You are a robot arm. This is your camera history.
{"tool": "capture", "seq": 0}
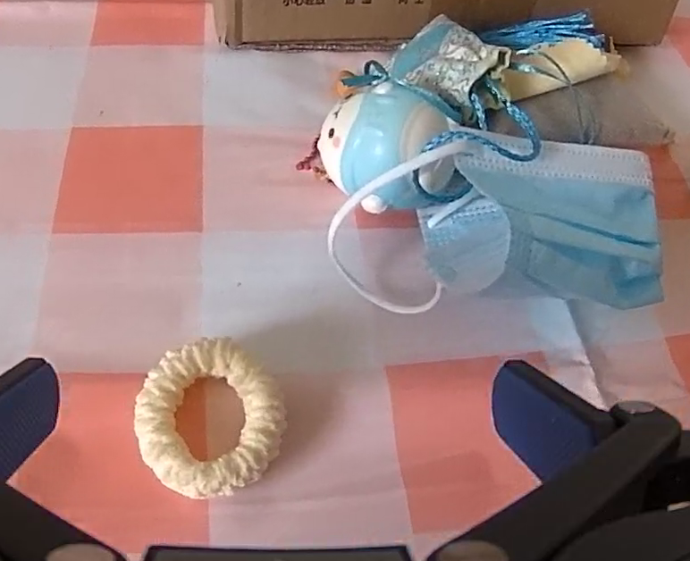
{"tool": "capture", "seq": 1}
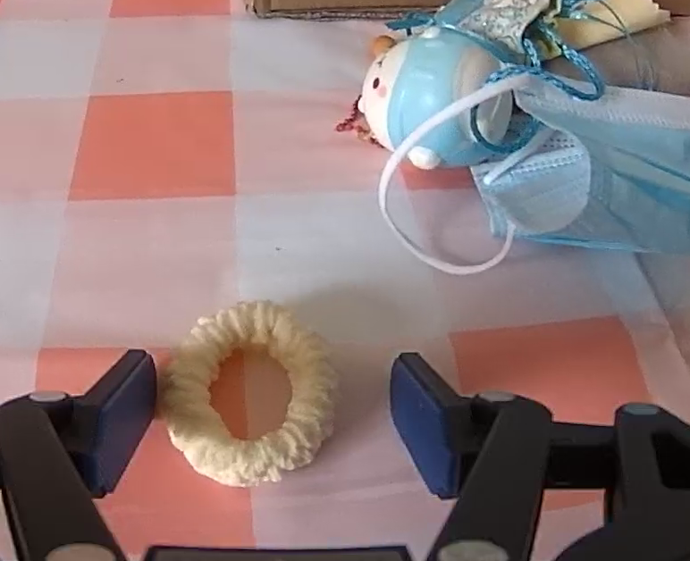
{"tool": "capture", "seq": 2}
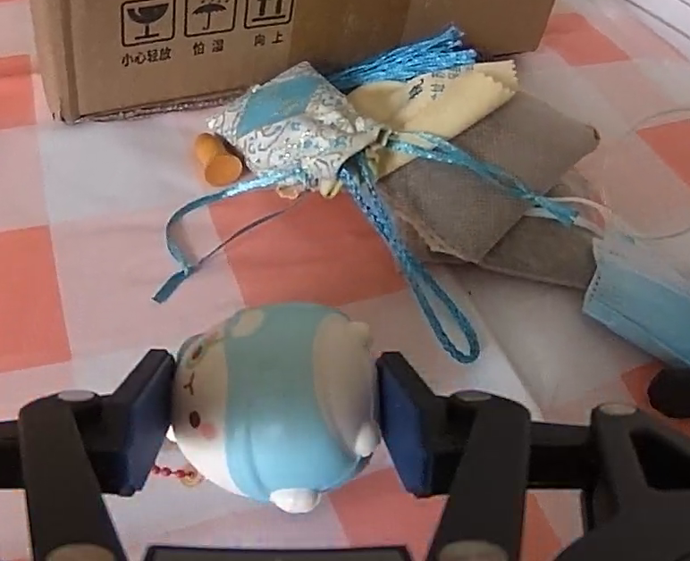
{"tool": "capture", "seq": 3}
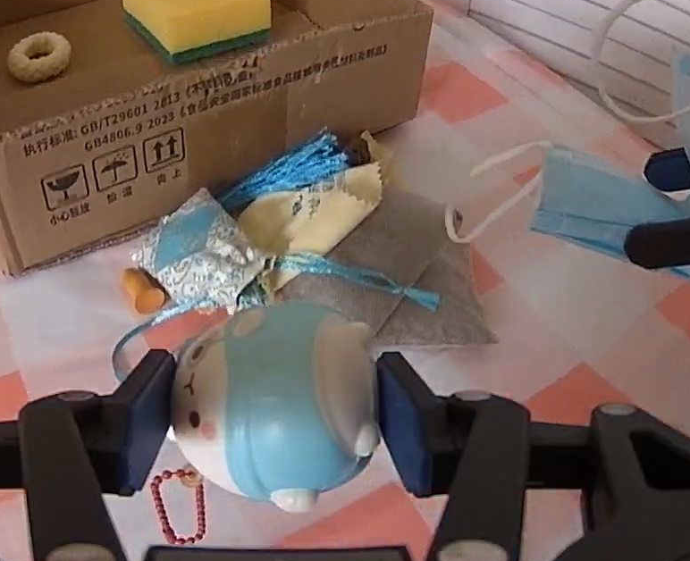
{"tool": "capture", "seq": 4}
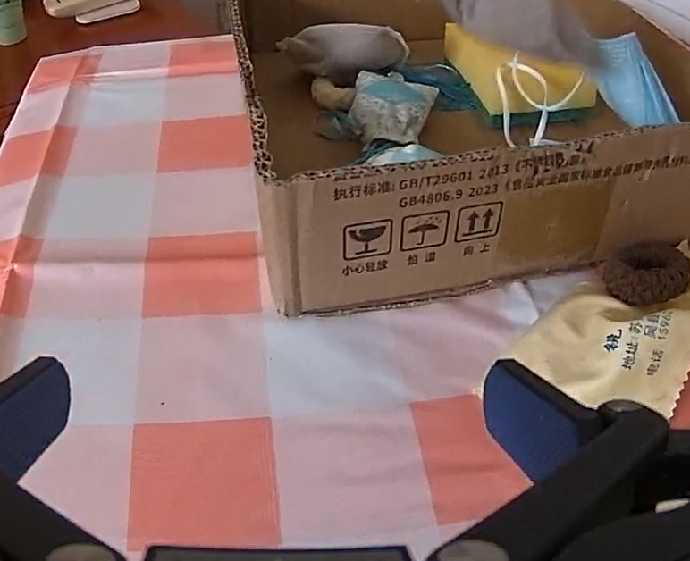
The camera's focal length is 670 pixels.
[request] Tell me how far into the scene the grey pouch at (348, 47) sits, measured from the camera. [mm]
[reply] 370mm
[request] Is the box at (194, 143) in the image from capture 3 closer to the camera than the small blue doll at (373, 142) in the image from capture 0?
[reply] No
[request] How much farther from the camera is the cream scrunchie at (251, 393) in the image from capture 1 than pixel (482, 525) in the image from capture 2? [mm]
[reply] 95mm
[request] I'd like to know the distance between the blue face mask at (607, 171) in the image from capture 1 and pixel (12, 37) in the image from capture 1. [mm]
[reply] 241mm
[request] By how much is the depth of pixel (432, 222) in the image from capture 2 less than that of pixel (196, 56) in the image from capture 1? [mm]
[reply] 37mm
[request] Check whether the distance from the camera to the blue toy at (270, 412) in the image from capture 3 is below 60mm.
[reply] No
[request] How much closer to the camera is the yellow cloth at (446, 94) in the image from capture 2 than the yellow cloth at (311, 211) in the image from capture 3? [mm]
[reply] 61mm
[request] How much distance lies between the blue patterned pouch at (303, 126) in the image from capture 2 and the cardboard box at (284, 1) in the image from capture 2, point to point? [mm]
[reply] 61mm
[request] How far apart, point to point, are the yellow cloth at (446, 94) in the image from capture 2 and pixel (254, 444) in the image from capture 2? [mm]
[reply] 141mm
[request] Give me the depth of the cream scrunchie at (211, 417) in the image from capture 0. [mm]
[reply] 189mm
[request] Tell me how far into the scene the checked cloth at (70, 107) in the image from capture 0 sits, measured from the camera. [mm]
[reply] 255mm
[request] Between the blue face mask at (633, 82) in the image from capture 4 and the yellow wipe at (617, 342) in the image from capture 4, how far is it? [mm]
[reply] 123mm
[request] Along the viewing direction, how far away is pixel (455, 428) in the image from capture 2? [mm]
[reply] 103mm
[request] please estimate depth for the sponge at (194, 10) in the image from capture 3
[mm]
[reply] 367mm
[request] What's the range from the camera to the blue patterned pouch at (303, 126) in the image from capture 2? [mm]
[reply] 215mm
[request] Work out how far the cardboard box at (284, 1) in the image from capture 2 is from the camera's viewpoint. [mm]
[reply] 239mm
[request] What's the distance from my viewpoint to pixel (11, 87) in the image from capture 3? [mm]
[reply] 358mm
